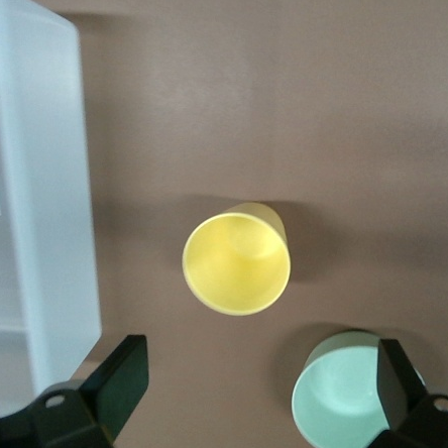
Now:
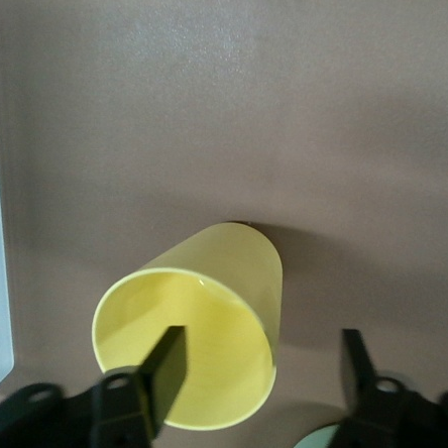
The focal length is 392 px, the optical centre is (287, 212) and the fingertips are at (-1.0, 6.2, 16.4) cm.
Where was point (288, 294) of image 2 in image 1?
[290, 246]
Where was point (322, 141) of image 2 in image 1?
[298, 144]
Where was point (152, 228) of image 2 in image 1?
[195, 214]
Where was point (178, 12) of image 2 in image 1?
[202, 79]
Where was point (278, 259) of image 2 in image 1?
[281, 222]
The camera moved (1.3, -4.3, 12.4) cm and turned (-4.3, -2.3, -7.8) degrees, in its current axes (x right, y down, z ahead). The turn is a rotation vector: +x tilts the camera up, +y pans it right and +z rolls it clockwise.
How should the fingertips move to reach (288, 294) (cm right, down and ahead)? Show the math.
In image 1: (290, 246)
Lens distortion: small
With the camera's turn undone = (290, 246) rotated by (4.3, 2.3, 7.8) degrees = (303, 218)
Shift in y = 218 - 294 = -76 px
Pixels from centre = 218 - 212 = 6 px
Depth = (focal length * move down - pixels from centre * move ahead) / shift = (392 * (-4.3) - 6 * 12.4) / (-76) = (-1685.6 - 74.4) / (-76) = -1760 / (-76) = 23.2 cm
Right of the camera = (x - centre x) * depth / focal length = (288 - 287) * 23.2 / 392 = 0.1 cm
Down from the camera = (y - centre y) * depth / focal length = (294 - 212) * 23.2 / 392 = 4.9 cm
Offset = (right, down, depth) - fingertips = (0.1, 4.9, 23.2) - (-1.0, 6.2, 16.4) = (1.1, -1.3, 6.8) cm
Is that point where the fingertips would close? no
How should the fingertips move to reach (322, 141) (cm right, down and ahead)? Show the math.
In image 1: (298, 144)
Lens distortion: small
With the camera's turn undone = (298, 144) rotated by (4.3, 2.3, 7.8) degrees = (325, 116)
Shift in y = 116 - 141 = -25 px
Pixels from centre = 116 - 212 = -96 px
Depth = (focal length * move down - pixels from centre * move ahead) / shift = (392 * (-4.3) - (-96) * 12.4) / (-25) = (-1685.6 - (-1190.4)) / (-25) = -495.2 / (-25) = 19.8 cm
Right of the camera = (x - centre x) * depth / focal length = (322 - 287) * 19.8 / 392 = 1.8 cm
Down from the camera = (y - centre y) * depth / focal length = (141 - 212) * 19.8 / 392 = -3.6 cm
Offset = (right, down, depth) - fingertips = (1.8, -3.6, 19.8) - (-1.0, 6.2, 16.4) = (2.8, -9.8, 3.4) cm
Is that point where the fingertips would close? no
